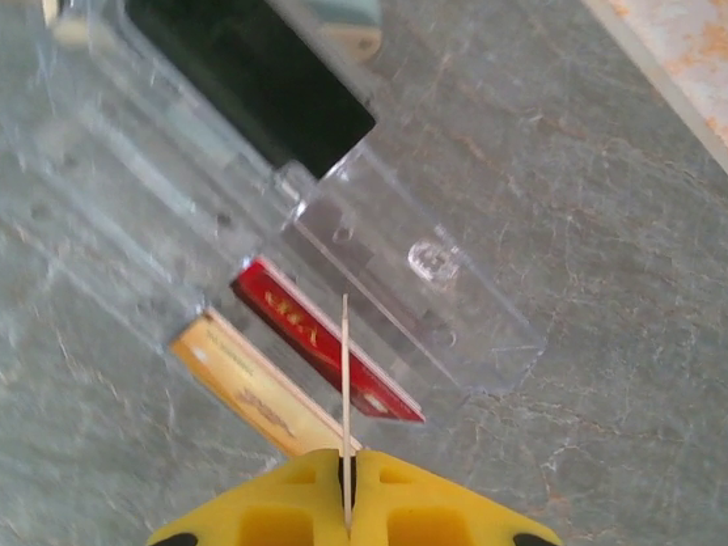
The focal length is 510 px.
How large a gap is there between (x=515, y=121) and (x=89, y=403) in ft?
0.91

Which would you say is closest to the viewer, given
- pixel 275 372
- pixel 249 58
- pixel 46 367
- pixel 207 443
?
pixel 249 58

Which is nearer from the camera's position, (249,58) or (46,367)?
(249,58)

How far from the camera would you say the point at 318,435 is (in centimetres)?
21.4

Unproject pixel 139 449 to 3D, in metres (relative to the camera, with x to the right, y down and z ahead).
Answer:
(-0.104, 0.082, 0.232)

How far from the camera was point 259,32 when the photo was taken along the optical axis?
0.15m

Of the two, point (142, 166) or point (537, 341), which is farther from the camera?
point (537, 341)

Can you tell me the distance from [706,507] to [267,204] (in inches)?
14.18

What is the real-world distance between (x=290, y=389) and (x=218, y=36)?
12.8cm

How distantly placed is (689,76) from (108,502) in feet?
1.47

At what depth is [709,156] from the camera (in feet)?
1.20

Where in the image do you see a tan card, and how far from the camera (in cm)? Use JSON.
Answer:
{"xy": [249, 381], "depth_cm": 21.1}

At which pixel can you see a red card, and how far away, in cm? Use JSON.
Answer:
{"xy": [320, 341], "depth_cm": 20.1}

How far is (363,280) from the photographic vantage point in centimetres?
20.0

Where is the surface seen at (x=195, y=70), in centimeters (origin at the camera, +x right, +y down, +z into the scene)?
(-5.4, -6.5, 16.3)

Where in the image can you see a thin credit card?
[345,368]

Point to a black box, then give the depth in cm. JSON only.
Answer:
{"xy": [242, 80], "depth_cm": 16.0}

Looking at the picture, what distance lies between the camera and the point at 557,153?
0.32 metres

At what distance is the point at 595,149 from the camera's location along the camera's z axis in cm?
33.1

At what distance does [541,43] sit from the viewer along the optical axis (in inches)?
12.69

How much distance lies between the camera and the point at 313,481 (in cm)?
7.8
